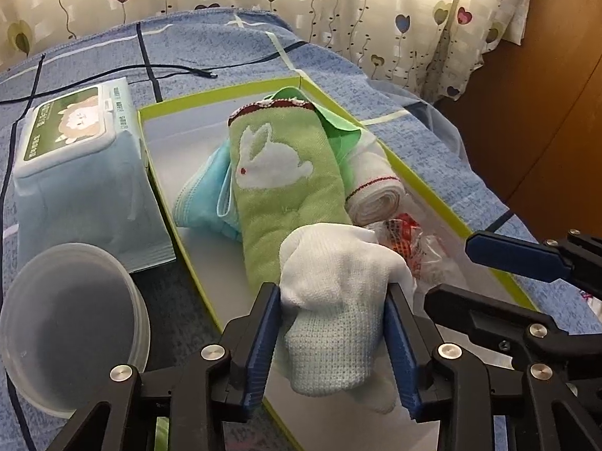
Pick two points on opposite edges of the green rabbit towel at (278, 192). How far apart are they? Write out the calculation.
Physical span ≈ 5.8 cm
Edge pixels: (235, 200), (343, 182)
Apparent span = sqrt((343 - 235)^2 + (200 - 182)^2) = 109 px
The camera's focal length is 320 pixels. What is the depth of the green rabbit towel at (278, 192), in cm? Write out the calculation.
Distance = focal length * physical span / apparent span = 320 * 5.8 / 109 = 17.0 cm
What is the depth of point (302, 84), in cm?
27.2
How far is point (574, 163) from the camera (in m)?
0.669
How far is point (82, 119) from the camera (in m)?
0.132
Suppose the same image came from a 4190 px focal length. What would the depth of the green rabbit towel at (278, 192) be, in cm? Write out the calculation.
Distance = focal length * physical span / apparent span = 4190 * 5.8 / 109 = 223.0 cm
